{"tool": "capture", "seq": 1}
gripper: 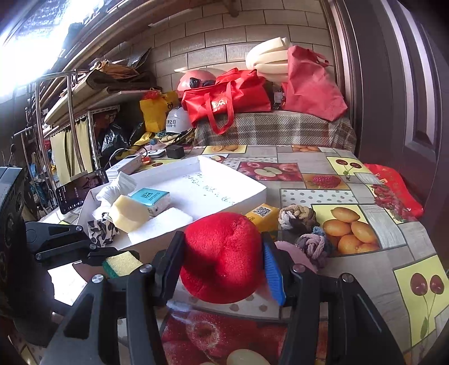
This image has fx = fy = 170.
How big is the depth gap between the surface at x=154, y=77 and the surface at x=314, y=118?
roughly 434 mm
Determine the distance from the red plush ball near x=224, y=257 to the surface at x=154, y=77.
roughly 1357 mm
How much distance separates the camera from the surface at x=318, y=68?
roughly 504 mm
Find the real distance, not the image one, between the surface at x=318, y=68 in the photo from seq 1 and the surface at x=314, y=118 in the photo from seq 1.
roughly 236 mm
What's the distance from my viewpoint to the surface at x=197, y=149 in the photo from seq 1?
roughly 641 mm
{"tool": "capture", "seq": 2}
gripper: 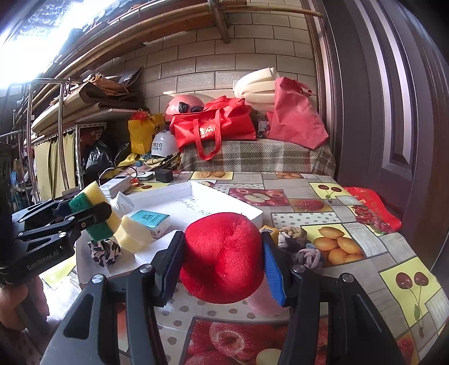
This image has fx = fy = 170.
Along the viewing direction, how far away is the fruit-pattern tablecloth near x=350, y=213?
roughly 330 mm
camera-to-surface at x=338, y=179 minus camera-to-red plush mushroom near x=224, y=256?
roughly 582 mm
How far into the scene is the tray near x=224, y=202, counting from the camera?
roughly 367 mm
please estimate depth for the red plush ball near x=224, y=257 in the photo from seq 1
roughly 96 mm
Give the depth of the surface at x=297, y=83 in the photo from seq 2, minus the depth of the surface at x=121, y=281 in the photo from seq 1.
639 mm
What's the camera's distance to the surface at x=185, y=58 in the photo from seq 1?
roughly 905 mm
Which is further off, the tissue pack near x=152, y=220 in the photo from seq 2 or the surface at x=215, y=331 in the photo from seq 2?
the tissue pack near x=152, y=220 in the photo from seq 2
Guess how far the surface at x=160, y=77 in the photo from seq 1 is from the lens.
roughly 1007 mm
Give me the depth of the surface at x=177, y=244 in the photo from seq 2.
roughly 99 mm
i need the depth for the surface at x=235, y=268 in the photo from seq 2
roughly 92 mm
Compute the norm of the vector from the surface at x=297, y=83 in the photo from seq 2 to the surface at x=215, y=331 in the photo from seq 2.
roughly 979 mm
